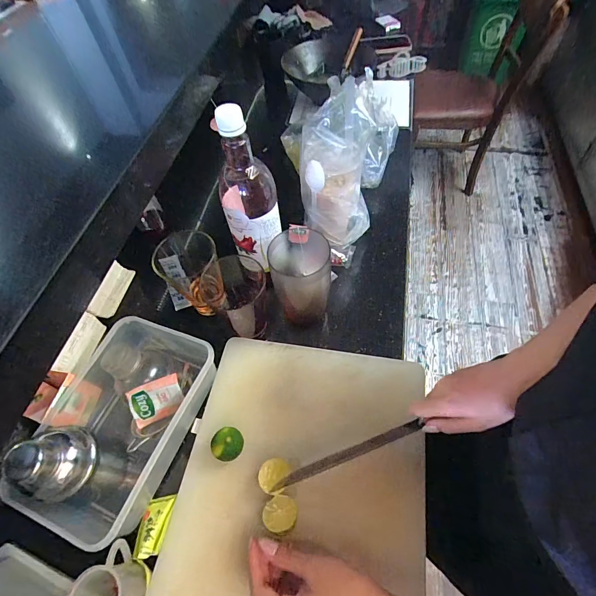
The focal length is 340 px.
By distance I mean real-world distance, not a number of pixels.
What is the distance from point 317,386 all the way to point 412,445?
14.6cm

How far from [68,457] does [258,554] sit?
23.7 cm

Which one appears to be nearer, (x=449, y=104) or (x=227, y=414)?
(x=227, y=414)

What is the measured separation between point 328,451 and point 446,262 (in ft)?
4.605

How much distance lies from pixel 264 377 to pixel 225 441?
0.111 m

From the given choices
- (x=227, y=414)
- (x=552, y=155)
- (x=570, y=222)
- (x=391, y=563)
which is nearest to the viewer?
(x=391, y=563)

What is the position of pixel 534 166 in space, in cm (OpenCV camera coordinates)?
(134.0, -74.4, 193.5)

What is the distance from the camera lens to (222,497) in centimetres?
41.6

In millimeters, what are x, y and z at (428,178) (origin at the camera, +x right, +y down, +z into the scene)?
(754, -686, 1968)

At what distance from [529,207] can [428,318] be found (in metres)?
0.858

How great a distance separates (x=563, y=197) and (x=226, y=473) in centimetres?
211.1

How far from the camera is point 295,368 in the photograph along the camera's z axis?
512mm

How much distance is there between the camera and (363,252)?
2.068 ft

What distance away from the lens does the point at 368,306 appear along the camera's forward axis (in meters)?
0.577

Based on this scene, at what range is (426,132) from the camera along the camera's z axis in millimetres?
1612

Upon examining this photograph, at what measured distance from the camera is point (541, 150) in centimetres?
203.5

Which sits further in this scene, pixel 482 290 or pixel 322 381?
pixel 482 290

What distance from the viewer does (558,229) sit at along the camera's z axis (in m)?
1.657

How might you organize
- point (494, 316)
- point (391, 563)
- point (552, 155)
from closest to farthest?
point (391, 563)
point (494, 316)
point (552, 155)

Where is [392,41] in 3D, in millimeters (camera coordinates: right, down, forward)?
(284, -768, 1023)

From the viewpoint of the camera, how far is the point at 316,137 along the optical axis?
523 mm

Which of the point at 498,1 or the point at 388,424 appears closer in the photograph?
the point at 388,424

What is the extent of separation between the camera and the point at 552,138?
2.106m
